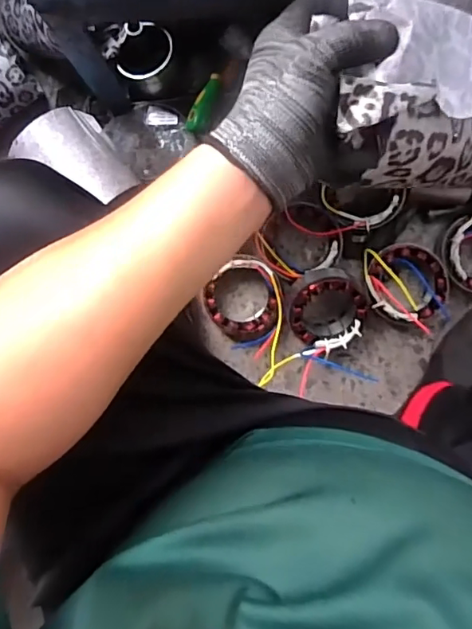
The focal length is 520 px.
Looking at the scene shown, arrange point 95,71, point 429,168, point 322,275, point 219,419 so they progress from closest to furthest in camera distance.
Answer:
point 429,168
point 219,419
point 95,71
point 322,275

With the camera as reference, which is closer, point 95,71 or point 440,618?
point 440,618

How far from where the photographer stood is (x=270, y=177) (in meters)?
0.31

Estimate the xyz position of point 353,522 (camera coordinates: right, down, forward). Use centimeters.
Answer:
(6.3, 10.9, 33.3)

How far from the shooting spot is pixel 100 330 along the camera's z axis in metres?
0.29

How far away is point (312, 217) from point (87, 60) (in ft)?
1.31

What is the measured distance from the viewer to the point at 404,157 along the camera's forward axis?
334 millimetres

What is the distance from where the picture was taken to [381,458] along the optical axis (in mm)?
394

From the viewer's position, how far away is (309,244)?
81.1cm

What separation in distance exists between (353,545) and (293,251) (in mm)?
540

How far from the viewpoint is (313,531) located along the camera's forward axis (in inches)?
13.00

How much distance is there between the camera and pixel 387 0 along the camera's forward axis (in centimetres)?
30.2

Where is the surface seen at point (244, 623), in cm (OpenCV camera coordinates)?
(0.1, 14.0, 28.8)

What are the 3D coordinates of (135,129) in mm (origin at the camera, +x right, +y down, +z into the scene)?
(-152, -286, 729)

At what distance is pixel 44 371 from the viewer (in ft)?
0.91

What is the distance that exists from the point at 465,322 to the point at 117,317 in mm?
656

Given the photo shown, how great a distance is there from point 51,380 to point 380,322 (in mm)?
641

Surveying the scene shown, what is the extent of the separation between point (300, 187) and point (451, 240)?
0.53 metres

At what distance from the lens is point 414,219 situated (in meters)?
0.82

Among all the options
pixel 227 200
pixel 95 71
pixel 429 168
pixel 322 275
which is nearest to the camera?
pixel 227 200

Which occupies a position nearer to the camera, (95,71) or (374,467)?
(374,467)

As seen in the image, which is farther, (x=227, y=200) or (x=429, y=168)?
(x=429, y=168)

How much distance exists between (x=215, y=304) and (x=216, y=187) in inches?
19.08
